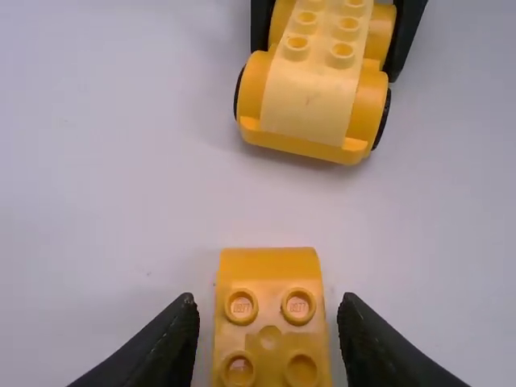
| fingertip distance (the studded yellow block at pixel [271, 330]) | 0.010 meters. |
